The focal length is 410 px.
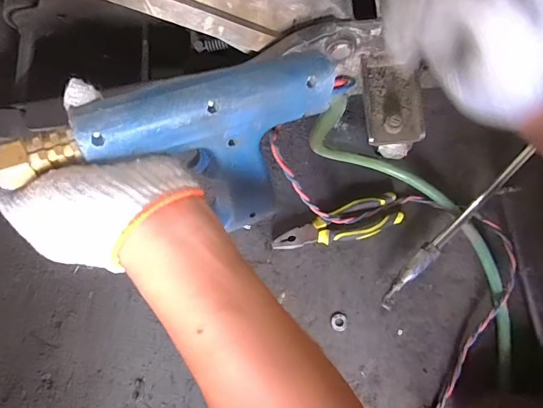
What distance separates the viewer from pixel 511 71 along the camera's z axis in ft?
0.823

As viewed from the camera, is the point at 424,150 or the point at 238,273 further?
the point at 424,150

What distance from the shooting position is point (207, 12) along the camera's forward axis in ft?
1.588

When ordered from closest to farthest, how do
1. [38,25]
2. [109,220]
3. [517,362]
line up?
[109,220], [517,362], [38,25]

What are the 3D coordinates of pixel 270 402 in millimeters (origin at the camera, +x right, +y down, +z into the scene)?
(-1, 117, 239)

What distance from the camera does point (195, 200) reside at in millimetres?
255

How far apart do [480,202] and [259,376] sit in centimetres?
48.3

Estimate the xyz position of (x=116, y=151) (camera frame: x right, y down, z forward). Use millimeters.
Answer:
(-92, -31, 241)

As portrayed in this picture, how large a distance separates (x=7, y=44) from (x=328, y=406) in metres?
0.773

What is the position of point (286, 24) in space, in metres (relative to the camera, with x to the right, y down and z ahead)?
(0.019, -0.229, 0.519)

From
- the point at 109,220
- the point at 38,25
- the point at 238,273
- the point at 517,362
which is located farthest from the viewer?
the point at 38,25

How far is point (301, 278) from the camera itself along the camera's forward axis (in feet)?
1.991

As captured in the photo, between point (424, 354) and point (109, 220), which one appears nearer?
point (109, 220)

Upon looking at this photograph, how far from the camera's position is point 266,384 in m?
0.239

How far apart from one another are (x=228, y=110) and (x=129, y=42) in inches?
22.25

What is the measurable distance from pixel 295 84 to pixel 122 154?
118 millimetres

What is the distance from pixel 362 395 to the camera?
22.29 inches

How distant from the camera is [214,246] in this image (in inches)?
9.90

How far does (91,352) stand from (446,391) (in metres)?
0.504

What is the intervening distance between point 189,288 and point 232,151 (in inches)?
4.06

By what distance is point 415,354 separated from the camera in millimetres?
574

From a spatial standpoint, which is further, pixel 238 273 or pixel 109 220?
pixel 238 273

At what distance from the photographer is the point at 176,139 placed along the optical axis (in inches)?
10.07
